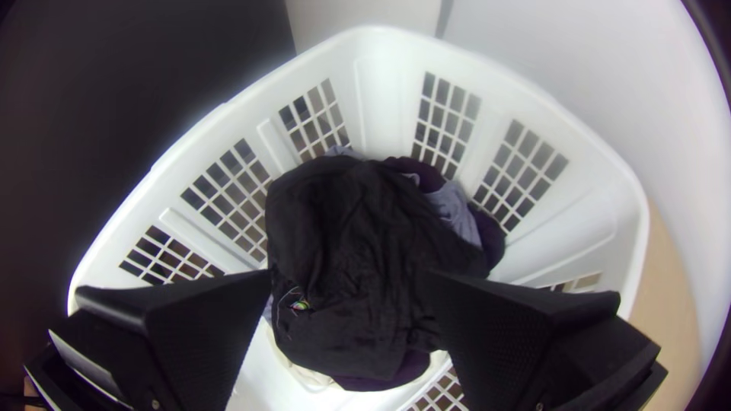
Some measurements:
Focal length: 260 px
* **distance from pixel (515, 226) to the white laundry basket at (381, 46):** 303 mm
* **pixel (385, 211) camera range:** 307 mm
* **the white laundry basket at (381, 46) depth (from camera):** 292 mm
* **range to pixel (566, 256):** 225 mm
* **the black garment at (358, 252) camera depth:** 289 mm
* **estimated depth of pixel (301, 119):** 313 mm
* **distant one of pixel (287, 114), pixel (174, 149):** pixel (287, 114)
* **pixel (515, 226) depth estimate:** 312 mm
